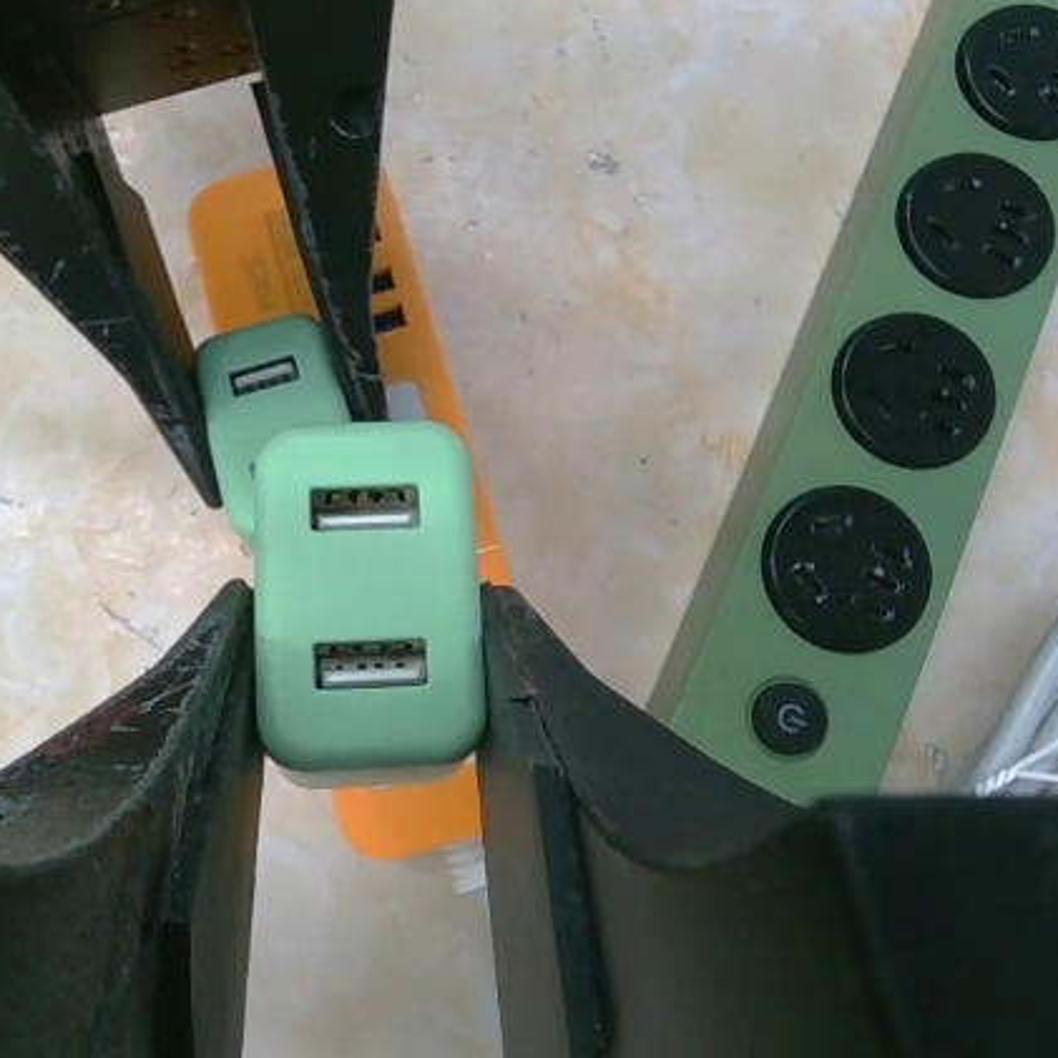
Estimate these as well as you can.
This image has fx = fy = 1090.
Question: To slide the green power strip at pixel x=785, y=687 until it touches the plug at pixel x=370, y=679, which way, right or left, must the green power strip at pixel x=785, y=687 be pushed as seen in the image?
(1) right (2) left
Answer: (2)

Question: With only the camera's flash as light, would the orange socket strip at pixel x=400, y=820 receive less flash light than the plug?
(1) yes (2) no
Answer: (1)

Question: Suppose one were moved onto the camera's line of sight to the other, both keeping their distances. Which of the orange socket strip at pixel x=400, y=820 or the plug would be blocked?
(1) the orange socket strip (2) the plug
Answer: (1)

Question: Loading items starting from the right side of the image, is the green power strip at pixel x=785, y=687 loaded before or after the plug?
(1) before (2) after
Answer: (1)

